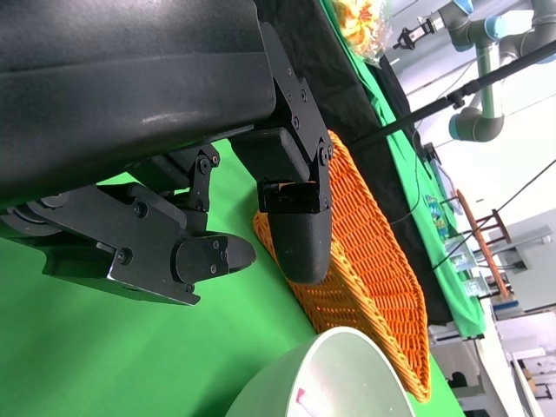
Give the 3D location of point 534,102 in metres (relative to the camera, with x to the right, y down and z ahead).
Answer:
(1.171, -0.502, 1.569)

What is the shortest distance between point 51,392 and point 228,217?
0.638 ft

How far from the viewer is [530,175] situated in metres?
1.70

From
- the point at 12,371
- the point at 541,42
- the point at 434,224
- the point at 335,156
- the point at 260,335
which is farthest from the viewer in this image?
the point at 541,42

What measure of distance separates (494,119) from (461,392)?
979mm

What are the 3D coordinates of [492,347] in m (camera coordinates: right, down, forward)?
(0.767, 0.508, 1.240)

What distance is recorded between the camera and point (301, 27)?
753 mm

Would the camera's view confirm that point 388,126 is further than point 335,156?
Yes

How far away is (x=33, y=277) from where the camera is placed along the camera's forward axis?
0.18m

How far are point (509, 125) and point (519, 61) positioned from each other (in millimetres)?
1126

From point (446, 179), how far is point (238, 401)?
1538 millimetres

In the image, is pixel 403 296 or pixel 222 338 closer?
pixel 222 338

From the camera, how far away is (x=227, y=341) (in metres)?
0.27

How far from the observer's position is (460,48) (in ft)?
3.92

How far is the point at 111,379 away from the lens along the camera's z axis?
0.19 meters

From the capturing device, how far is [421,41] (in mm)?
1347

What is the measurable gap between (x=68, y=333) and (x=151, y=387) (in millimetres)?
60

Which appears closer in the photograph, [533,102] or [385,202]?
[385,202]

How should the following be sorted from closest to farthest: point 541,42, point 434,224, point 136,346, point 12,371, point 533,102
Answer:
point 12,371
point 136,346
point 434,224
point 541,42
point 533,102

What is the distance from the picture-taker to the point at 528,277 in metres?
1.19

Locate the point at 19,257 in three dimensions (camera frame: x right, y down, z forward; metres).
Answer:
(-0.138, 0.025, 0.175)

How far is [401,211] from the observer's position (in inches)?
35.19

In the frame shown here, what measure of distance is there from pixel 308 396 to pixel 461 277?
0.83 m
